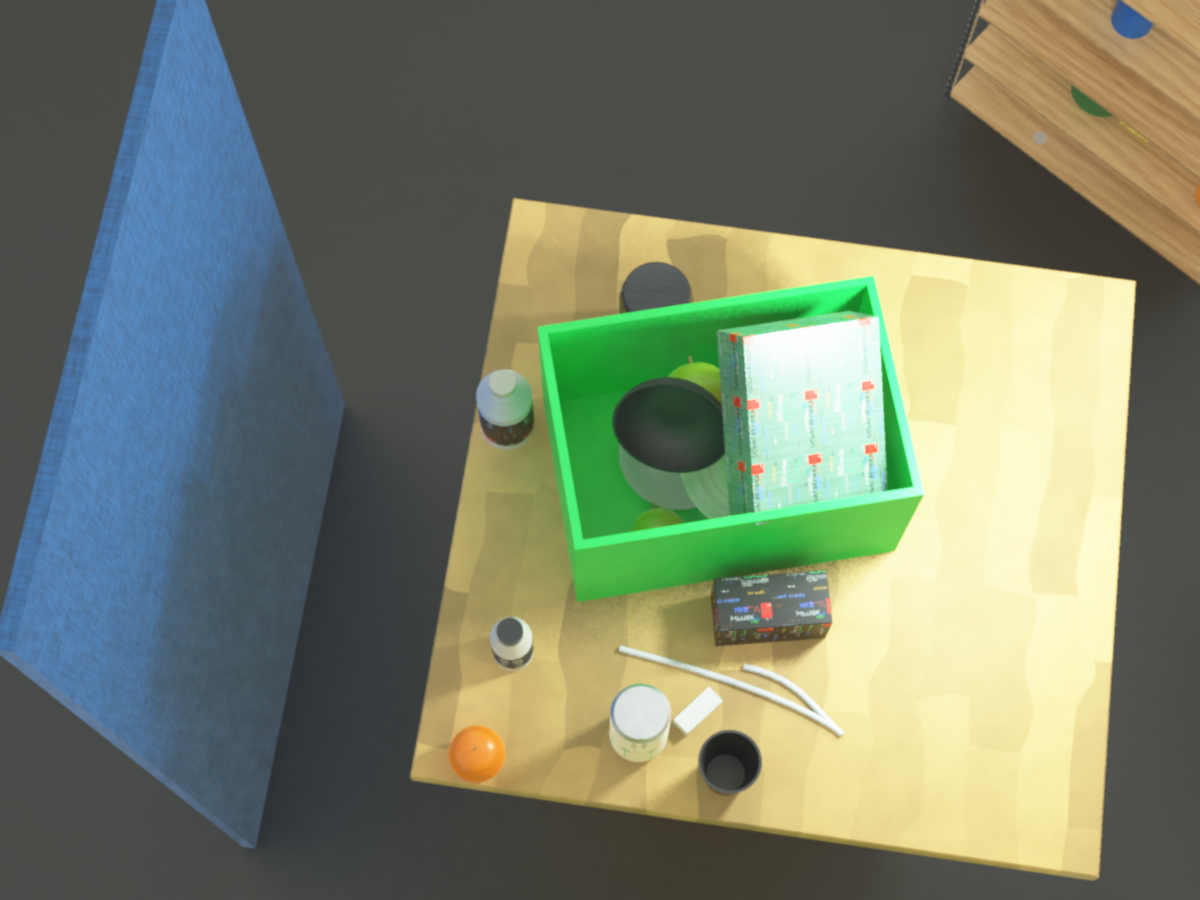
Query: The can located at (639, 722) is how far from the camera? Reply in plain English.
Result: I'd say 2.12 m.
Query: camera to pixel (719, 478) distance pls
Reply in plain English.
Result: It's about 2.27 m away.
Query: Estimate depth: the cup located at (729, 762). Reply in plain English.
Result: The depth is 2.22 m.
